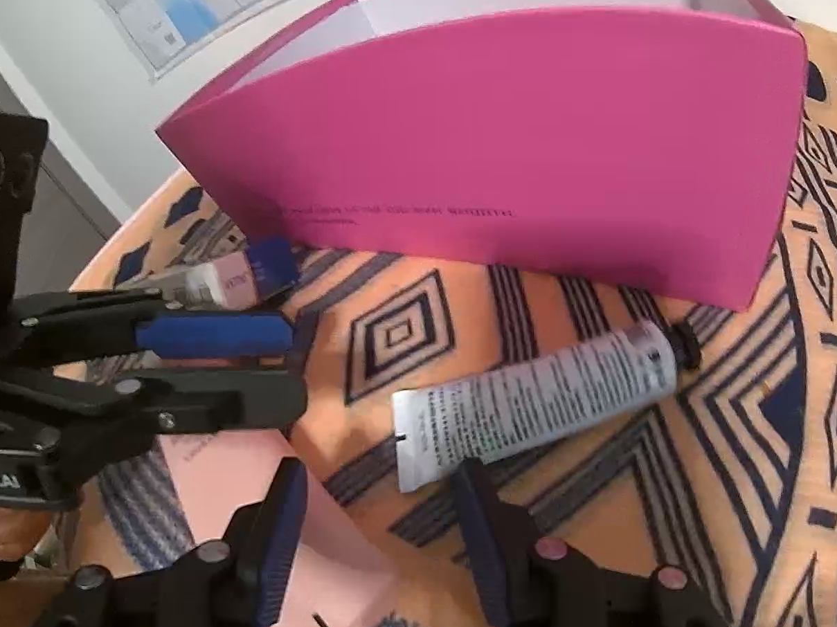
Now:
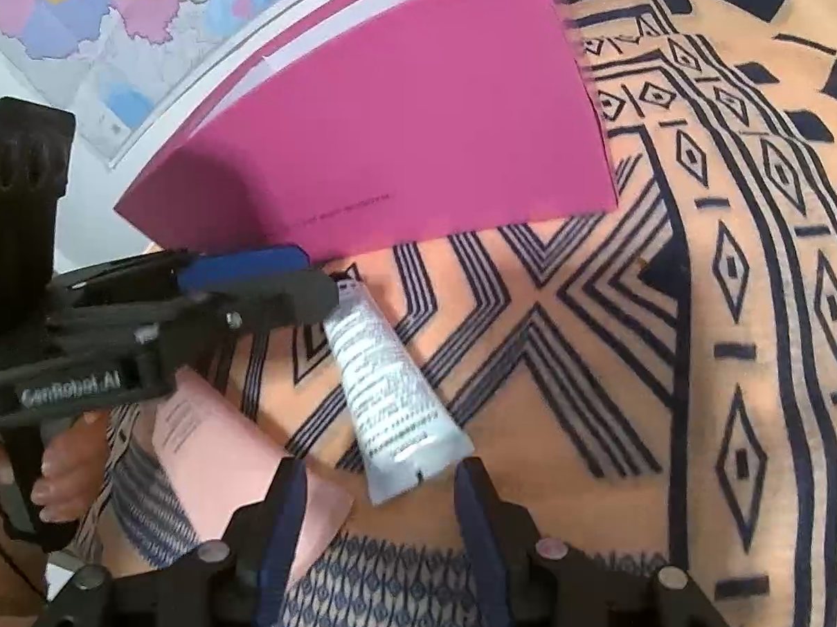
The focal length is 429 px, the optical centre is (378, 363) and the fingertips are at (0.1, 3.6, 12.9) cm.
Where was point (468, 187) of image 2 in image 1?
[600, 235]
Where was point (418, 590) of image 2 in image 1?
out of view
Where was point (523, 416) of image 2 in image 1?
[620, 535]
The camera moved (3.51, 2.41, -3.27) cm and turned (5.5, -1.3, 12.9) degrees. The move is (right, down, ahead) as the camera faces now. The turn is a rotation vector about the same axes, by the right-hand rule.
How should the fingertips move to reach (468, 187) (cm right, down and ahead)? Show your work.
Match in image 1: (600, 235)
Lens distortion: too large to triangulate
Depth by eye ≈ 16.3 cm
Right of the camera ≈ 3.7 cm
Down from the camera ≈ -7.2 cm
From the fingertips = (right, down, depth) - fingertips = (3.7, -7.2, 16.3) - (0.1, 3.6, 12.9) = (3.6, -10.8, 3.4) cm
If I closed now, would that point be between the fingertips? no
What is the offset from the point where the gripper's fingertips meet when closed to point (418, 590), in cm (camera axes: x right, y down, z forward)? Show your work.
Match in image 1: out of view, so can't triangulate
Depth by eye ≈ 11.1 cm
Right of the camera ≈ 1.2 cm
Down from the camera ≈ 6.6 cm
From the fingertips = (right, down, depth) - fingertips = (1.2, 6.6, 11.1) - (0.1, 3.6, 12.9) = (1.1, 3.0, -1.8) cm
If I closed now, would that point be between the fingertips? no
